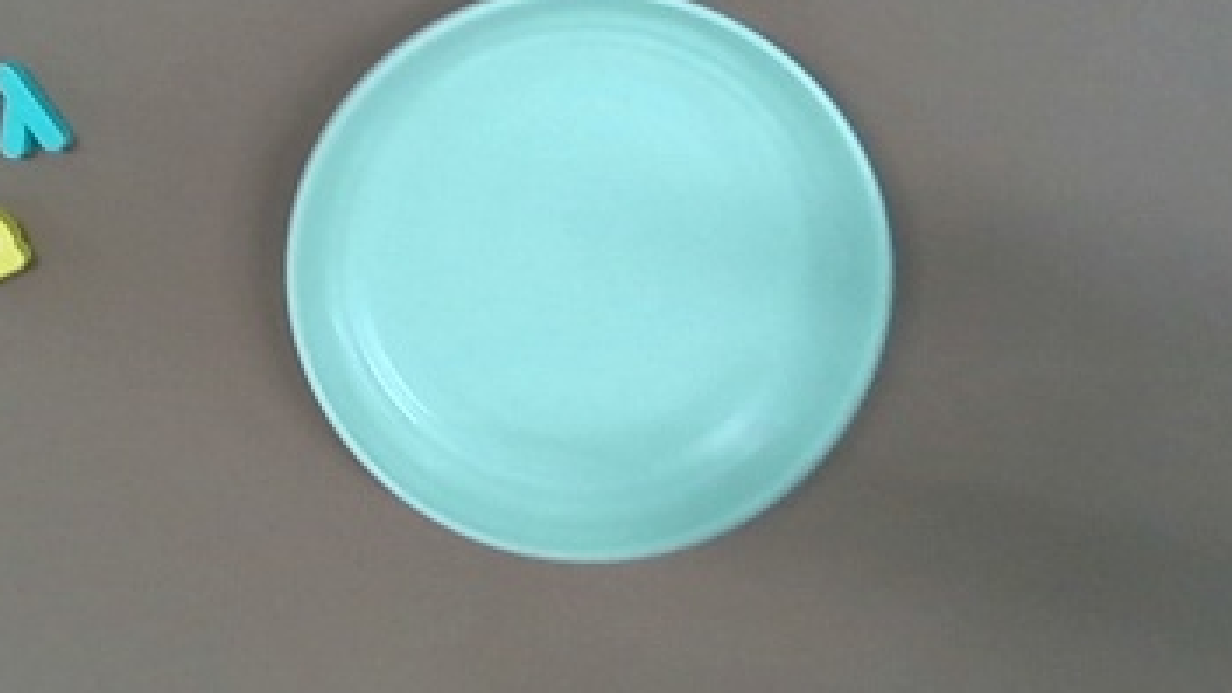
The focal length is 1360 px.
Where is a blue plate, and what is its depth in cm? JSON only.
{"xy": [593, 246], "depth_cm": 46.8}
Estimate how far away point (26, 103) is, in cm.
46.8
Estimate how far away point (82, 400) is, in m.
0.506
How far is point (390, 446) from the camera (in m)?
0.481
